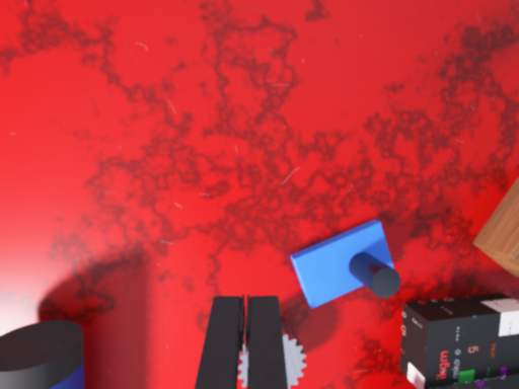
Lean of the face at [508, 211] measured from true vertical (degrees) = 0 deg
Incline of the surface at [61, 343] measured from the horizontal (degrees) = 90 deg
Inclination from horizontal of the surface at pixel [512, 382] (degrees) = 76 deg
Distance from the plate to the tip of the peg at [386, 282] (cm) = 3 centimeters
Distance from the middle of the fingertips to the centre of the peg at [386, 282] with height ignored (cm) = 10 centimeters
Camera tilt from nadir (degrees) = 13 deg
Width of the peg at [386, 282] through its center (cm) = 2 centimeters
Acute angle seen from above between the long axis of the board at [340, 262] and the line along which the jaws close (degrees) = 20 deg
